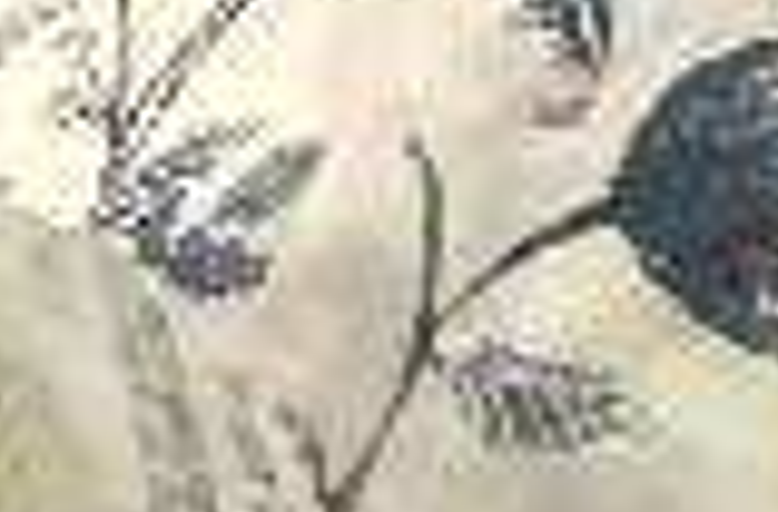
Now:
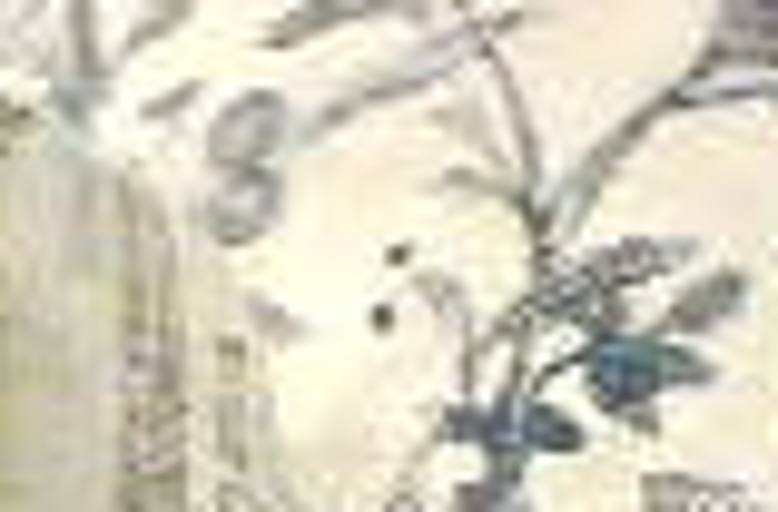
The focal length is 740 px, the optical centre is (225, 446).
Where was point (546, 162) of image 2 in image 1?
[140, 65]
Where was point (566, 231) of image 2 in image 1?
[143, 134]
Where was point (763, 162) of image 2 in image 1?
[369, 12]
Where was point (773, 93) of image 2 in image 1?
out of view
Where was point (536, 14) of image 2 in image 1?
out of view
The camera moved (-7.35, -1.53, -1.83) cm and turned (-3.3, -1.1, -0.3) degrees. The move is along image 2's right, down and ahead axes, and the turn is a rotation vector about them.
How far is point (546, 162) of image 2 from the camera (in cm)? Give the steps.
Same point in image 1: (140, 65)
Lens distortion: too large to triangulate
Estimated depth: about 13.0 cm
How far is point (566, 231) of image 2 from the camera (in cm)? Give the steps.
Same point in image 1: (143, 134)
Lens distortion: too large to triangulate
Estimated depth: about 12.6 cm
